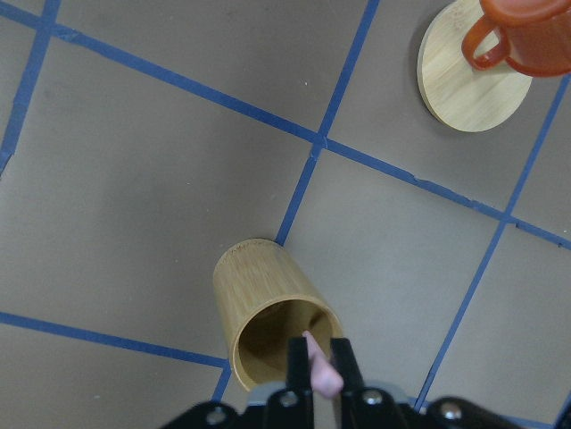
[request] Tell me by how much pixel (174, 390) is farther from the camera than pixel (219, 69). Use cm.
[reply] 6.0 centimetres
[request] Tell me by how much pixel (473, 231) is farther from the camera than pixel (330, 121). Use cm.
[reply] 7.0 centimetres
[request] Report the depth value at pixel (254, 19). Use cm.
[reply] 34.4 centimetres
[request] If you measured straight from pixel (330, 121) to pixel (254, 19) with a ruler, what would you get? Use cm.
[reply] 10.9 centimetres
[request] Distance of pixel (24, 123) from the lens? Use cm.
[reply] 32.0 centimetres
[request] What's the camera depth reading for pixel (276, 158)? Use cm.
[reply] 37.8 centimetres
